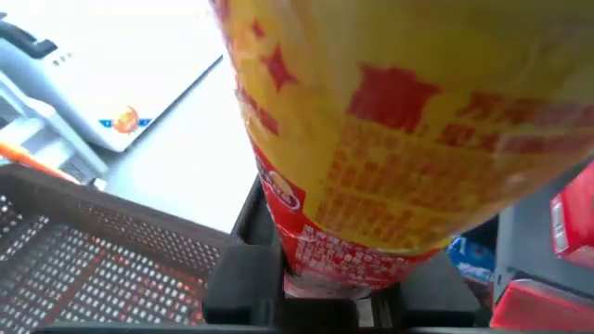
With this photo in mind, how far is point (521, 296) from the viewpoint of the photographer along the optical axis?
214 mm
